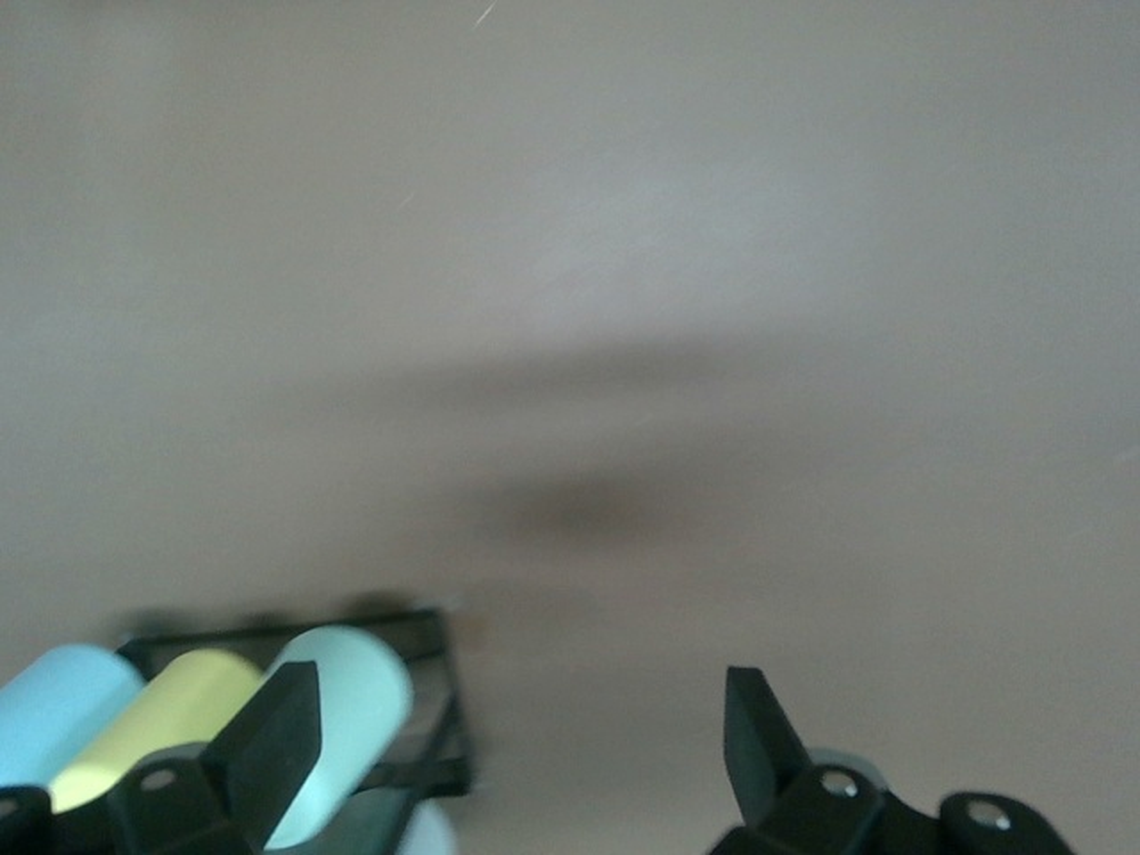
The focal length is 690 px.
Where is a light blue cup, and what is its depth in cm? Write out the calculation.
Position in the image: (362, 675)
Edge pixels: (339, 626), (339, 807)
Apparent size = 807 - 626 = 181 px
Physical size ≈ 8.9 cm
Depth = focal length × physical size / apparent size = 690 × 8.9 / 181 = 33.9 cm
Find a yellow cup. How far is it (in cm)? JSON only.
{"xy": [203, 686], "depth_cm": 35.8}
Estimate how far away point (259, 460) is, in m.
0.440
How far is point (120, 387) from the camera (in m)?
0.436
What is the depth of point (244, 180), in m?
0.407
